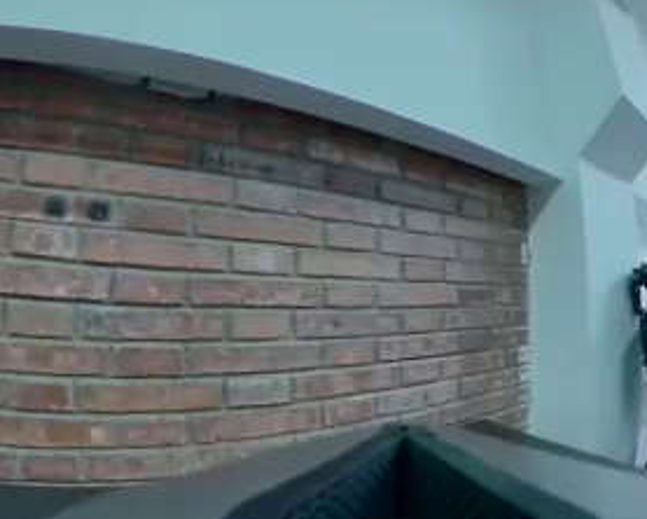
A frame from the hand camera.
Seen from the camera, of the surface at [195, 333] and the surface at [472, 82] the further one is the surface at [472, 82].
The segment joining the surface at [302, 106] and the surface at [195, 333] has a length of 0.44 m.
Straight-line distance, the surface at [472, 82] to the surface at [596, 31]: 0.48 m.
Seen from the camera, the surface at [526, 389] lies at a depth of 0.88 m.
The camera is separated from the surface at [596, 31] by 0.70 m.
